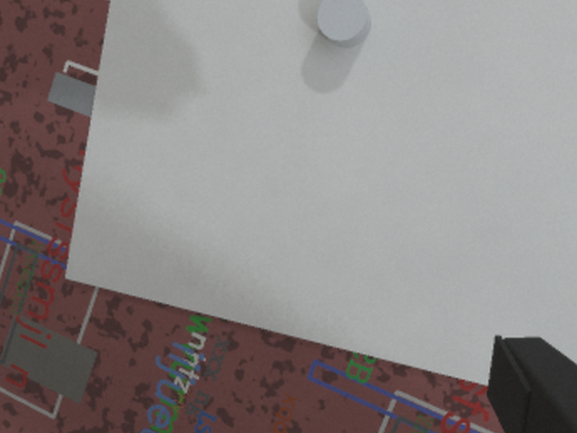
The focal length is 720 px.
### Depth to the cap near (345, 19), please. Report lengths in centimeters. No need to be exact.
24 cm.

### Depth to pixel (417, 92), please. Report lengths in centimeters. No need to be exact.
25 cm.

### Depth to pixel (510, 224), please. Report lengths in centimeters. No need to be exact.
24 cm.

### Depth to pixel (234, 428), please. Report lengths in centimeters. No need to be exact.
26 cm.

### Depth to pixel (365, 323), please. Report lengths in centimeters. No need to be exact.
25 cm.

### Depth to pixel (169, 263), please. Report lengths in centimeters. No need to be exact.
27 cm.

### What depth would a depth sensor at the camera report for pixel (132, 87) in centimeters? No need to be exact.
27 cm.

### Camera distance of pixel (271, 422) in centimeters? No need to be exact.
26 cm.

